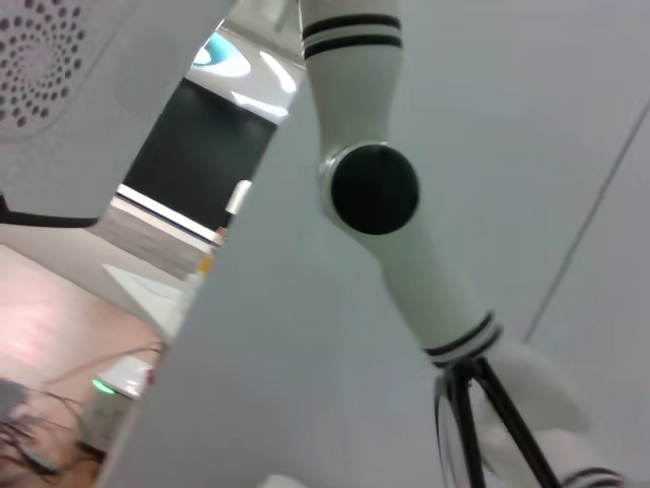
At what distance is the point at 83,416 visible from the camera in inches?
86.36

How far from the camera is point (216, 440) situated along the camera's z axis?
2.455 ft

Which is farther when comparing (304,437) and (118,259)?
(118,259)

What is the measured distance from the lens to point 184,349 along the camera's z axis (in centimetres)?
75.7

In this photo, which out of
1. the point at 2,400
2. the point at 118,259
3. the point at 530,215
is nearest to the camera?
the point at 530,215

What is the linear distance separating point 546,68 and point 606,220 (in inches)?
7.30

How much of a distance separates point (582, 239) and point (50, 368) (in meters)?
2.39

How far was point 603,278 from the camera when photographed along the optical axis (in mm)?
695

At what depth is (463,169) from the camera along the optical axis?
2.358 feet

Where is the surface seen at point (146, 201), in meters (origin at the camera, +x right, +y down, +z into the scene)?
(-1.448, -0.344, 4.826)

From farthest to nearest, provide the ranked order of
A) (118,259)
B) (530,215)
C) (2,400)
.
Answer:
(118,259), (2,400), (530,215)

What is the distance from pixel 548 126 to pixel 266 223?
34.7 cm

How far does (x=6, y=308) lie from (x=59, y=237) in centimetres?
132.8

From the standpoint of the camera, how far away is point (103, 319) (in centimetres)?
330.5

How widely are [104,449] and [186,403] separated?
163.1 centimetres

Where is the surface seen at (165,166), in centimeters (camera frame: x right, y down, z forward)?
(-130.3, -62.1, 481.8)

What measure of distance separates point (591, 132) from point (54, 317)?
2.90 meters

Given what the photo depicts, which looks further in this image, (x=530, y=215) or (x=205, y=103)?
(x=205, y=103)

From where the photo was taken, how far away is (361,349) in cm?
72.9

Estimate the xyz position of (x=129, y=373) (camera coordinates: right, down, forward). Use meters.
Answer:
(-0.758, 0.478, 2.317)

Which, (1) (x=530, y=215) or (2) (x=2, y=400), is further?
(2) (x=2, y=400)

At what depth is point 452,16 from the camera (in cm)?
72.8

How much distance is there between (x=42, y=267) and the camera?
3552 millimetres
